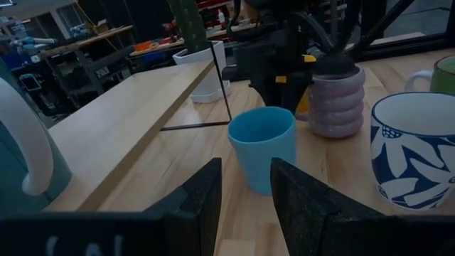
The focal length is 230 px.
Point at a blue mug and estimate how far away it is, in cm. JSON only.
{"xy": [261, 129], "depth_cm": 33.9}
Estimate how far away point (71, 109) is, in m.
3.443
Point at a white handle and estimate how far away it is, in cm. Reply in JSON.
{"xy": [21, 121], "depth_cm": 13.1}
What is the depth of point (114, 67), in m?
3.489
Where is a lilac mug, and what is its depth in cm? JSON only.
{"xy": [334, 116], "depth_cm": 35.4}
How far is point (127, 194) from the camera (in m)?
0.395
